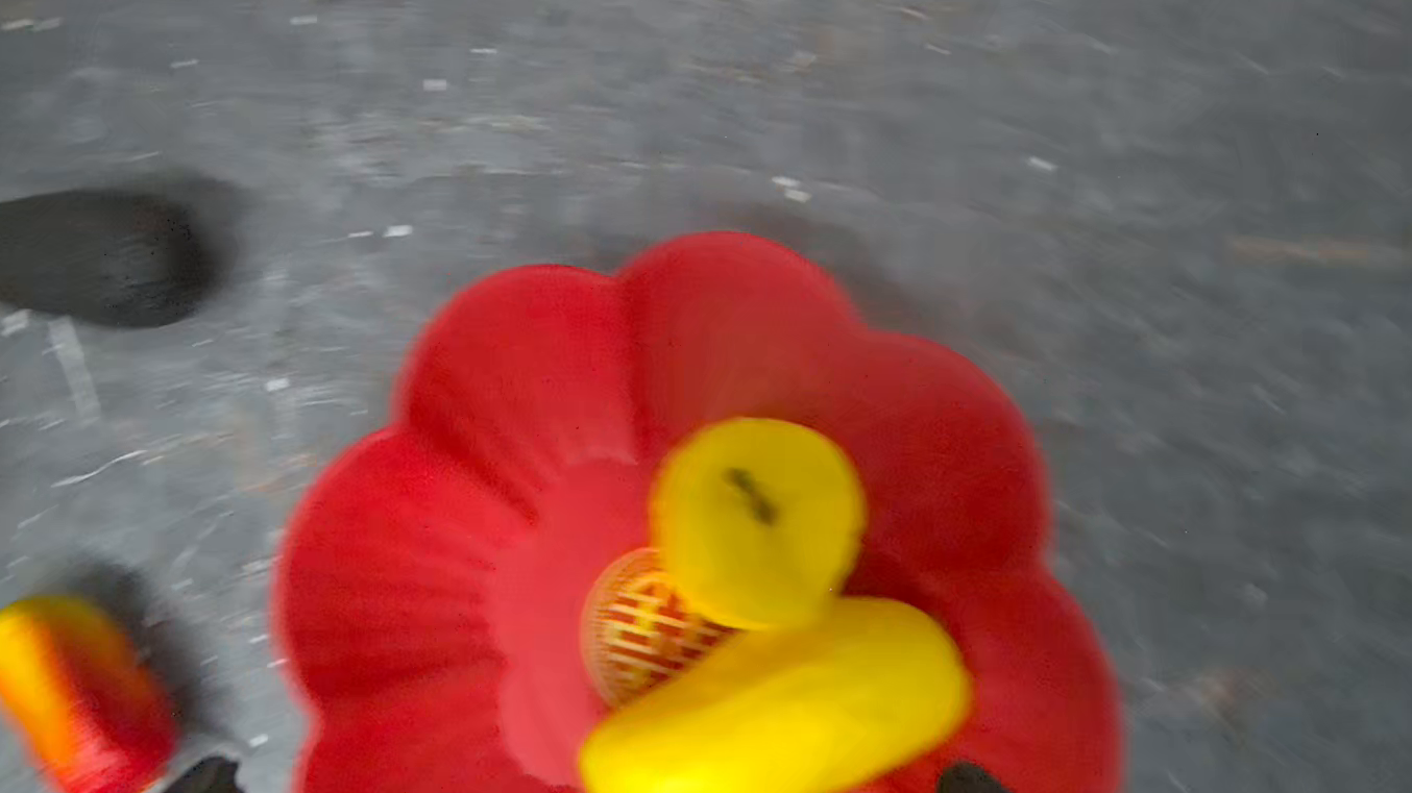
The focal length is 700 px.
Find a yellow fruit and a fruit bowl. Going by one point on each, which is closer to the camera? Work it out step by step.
Yellow fruit: pixel (804, 711), depth ≈ 20.4 cm
Fruit bowl: pixel (463, 537), depth ≈ 25.5 cm
Compare the depths: 20.4 < 25.5
Closer: yellow fruit
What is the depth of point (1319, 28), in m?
0.318
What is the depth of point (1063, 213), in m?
0.299
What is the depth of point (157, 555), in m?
0.272
